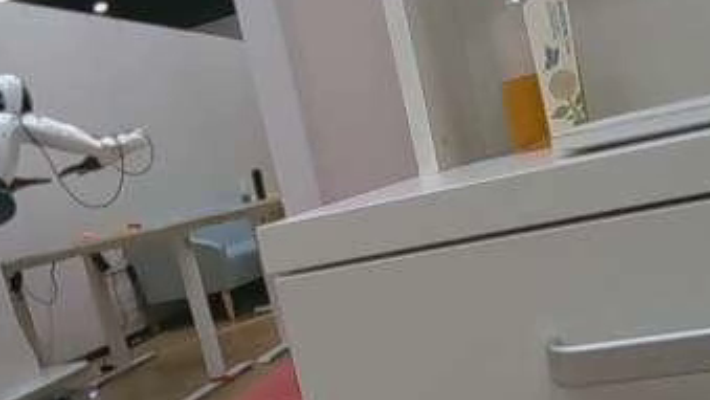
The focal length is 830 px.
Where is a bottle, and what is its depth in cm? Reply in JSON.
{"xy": [533, 26], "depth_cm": 67.0}
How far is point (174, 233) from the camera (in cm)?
317.5
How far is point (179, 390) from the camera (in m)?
3.431
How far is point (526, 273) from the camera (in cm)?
37.9
